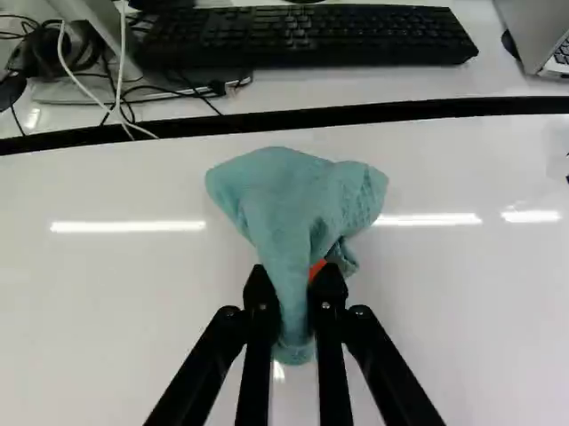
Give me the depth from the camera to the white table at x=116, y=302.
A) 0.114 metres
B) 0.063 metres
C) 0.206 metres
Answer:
C)
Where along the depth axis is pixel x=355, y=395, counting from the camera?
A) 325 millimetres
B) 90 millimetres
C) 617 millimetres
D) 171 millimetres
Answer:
D)
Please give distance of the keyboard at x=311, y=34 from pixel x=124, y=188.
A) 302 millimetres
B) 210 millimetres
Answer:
A)
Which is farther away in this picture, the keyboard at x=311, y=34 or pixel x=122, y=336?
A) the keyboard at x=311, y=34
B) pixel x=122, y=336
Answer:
A)
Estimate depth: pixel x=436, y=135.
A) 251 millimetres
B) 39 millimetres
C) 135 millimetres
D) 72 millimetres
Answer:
A)
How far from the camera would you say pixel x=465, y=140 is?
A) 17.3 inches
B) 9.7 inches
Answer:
B)
